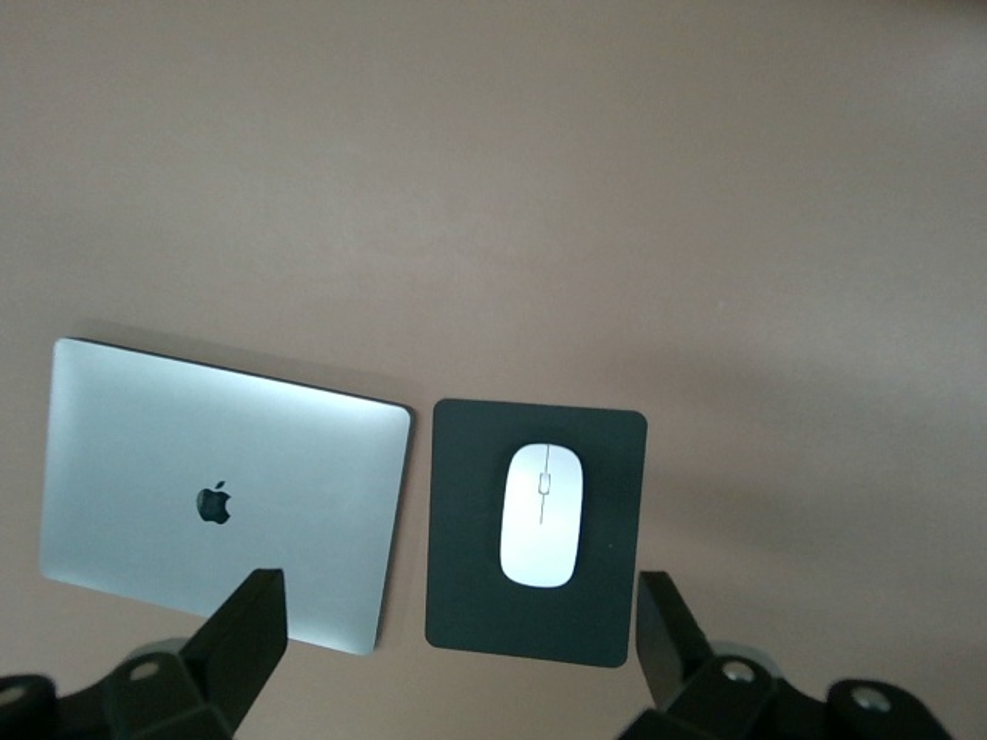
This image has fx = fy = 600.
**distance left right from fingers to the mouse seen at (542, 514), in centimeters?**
4.3 to the right

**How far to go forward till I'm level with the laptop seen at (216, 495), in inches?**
12.5

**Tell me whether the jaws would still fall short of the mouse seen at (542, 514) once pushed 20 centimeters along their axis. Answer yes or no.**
yes

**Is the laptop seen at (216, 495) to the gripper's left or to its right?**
left

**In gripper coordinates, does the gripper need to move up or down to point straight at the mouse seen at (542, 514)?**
down

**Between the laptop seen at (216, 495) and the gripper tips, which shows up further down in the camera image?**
the gripper tips

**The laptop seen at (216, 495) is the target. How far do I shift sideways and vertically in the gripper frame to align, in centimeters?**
22.0 to the left and 6.3 down

